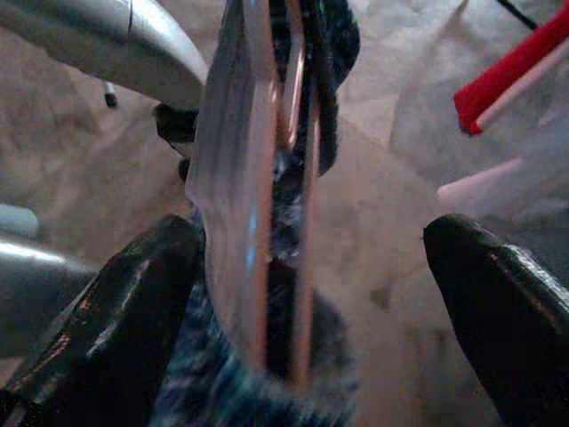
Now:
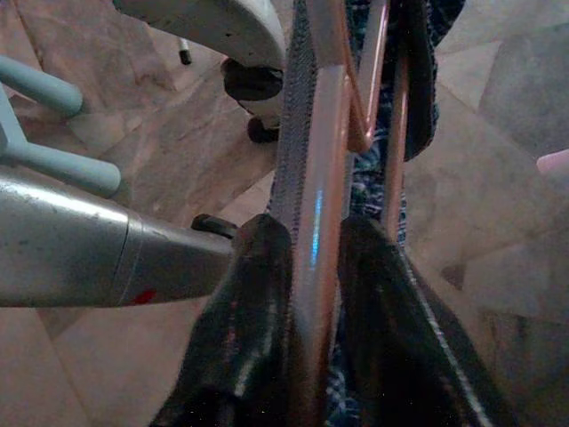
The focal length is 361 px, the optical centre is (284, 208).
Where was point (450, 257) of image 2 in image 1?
[376, 281]
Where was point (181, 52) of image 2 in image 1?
[107, 96]
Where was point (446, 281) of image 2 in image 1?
[374, 303]
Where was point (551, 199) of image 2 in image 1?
hidden
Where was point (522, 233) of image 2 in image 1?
hidden
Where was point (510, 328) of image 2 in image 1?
[432, 342]
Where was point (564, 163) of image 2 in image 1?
[457, 192]
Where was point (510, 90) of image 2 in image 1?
[411, 132]
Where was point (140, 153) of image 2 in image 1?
[62, 197]
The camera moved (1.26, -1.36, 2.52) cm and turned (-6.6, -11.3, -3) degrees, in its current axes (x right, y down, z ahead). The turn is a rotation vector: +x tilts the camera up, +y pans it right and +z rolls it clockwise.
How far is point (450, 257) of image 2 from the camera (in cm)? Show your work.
Same point in image 1: (376, 281)
Lens distortion: small
Without the rotation = (376, 281) rotated by (6.6, 11.3, 3) degrees = (451, 249)
Parallax in y = 249 − 257 = -8 px, too small to triangulate
Depth ≈ 73.6 cm
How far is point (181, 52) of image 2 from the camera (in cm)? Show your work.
Same point in image 1: (107, 96)
Lens distortion: small
Without the rotation = (107, 96) rotated by (6.6, 11.3, 3) degrees = (190, 51)
Parallax in x = 190 − 181 = 9 px, too small to triangulate
Depth ≈ 87.0 cm
